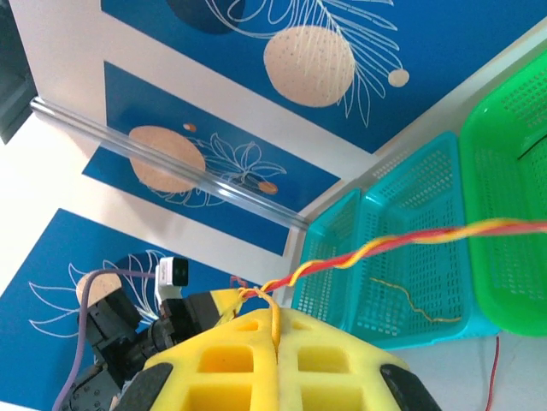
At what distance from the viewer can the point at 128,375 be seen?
45.3 centimetres

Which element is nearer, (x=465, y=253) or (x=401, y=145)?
(x=465, y=253)

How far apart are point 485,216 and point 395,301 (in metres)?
0.260

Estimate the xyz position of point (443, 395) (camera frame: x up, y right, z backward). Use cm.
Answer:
(-28.3, 25.6, -49.6)

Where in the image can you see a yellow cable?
(274, 311)

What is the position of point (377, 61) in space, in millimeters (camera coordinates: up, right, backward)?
(243, 178, -563)

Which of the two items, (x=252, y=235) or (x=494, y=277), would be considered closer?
(x=494, y=277)

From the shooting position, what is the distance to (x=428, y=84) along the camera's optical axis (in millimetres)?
575

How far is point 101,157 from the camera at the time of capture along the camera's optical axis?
935 mm

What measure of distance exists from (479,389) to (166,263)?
463 millimetres

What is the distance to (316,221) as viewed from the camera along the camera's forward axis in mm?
966

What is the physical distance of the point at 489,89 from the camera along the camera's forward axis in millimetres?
551

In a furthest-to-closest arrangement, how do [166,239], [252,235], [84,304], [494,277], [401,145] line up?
1. [252,235]
2. [166,239]
3. [401,145]
4. [84,304]
5. [494,277]

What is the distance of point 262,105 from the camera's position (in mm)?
720

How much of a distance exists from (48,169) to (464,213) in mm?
952

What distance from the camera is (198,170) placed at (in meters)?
1.003

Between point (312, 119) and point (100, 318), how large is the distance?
0.534 meters

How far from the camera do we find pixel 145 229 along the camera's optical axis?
0.913 metres
